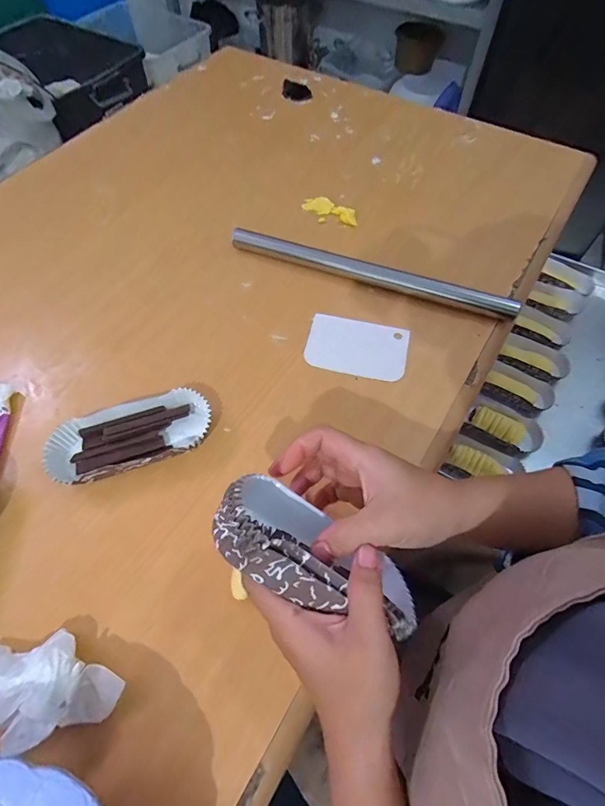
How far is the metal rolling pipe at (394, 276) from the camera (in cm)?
47.9
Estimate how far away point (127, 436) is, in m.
0.371
